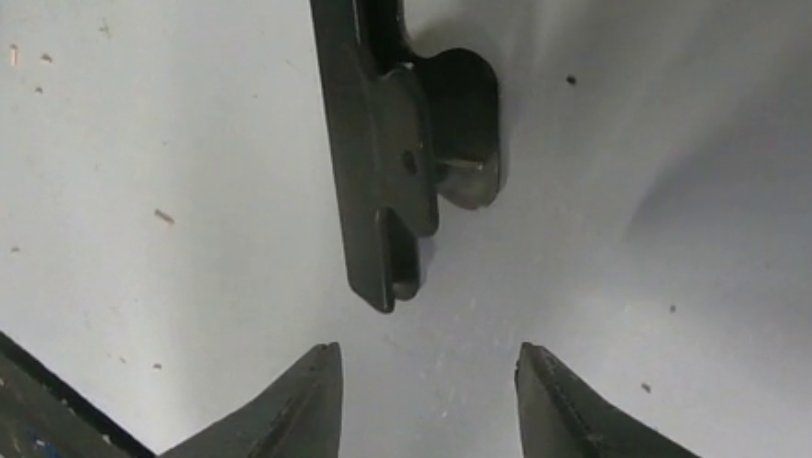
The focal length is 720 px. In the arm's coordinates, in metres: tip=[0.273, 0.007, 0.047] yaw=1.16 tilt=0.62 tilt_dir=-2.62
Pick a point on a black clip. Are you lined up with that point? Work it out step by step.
Black clip: pixel (412, 120)
Where the gripper would land, going straight down: (502, 282)
Offset right in the picture ≈ -0.013 m
Offset up in the picture ≈ 0.043 m
Picture right, in the arm's axes = (cos(yaw), sin(yaw)) = (cos(1.16), sin(1.16)) = (0.399, 0.917)
Picture up, in the arm's axes = (-sin(yaw), cos(yaw)) = (-0.917, 0.399)
Move = offset right × picture right + offset up × picture up = -0.013 × (0.399, 0.917) + 0.043 × (-0.917, 0.399) = (-0.045, 0.005) m
Target = tip + move = (0.273, 0.007) + (-0.045, 0.005) = (0.228, 0.012) m
Length of the move = √((-0.045)² + 0.005²) = 0.045 m
Lined up (within 0.02 m)? 0.045 ≥ 0.02, so no
